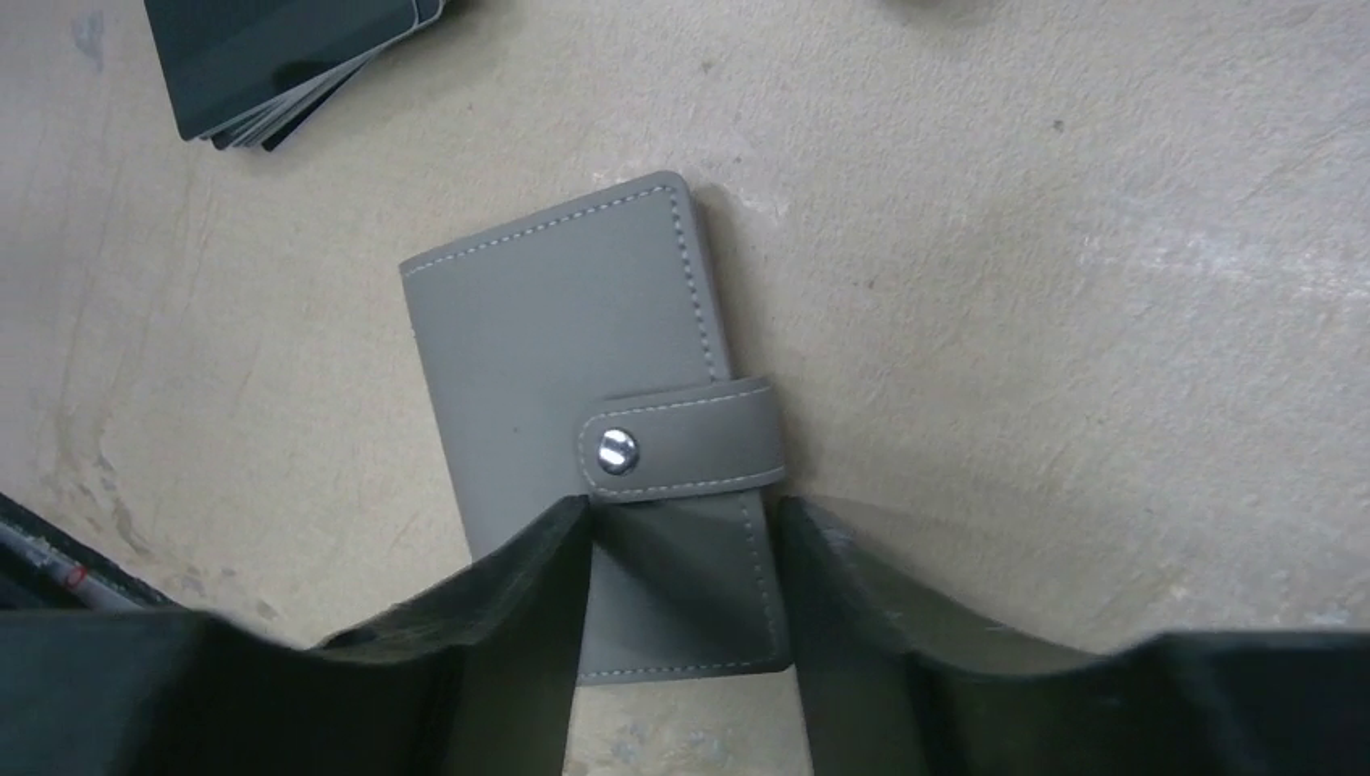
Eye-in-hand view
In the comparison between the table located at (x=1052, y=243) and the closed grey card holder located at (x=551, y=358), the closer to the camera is the table.
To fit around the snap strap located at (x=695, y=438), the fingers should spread 2 cm.
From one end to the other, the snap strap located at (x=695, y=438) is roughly 4 cm.
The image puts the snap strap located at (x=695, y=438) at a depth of 14 cm.
